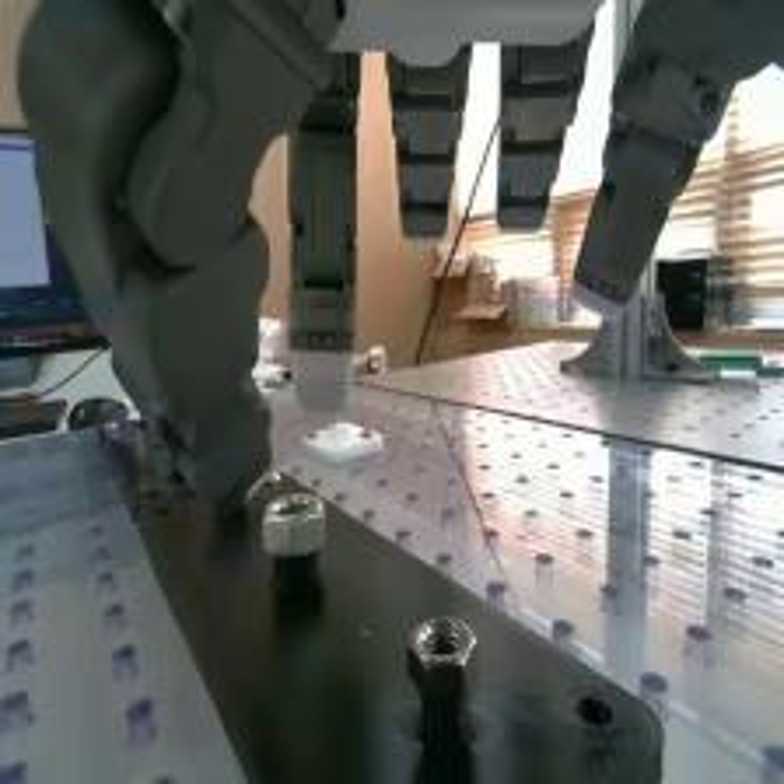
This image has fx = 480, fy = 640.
Input: Estimate the smaller nut at column 295, row 526's real width, not how big it looks in the image.
Output: About 1.8cm
Input: Estimate the larger nut at column 442, row 652's real width, not how big it looks in the image.
Output: About 1.3cm
Input: What distance separates the larger nut at column 442, row 652 from the smaller nut at column 295, row 526?
Output: About 5.9cm
Input: What depth would a depth sensor at the camera report for the larger nut at column 442, row 652?
Output: About 9.7cm
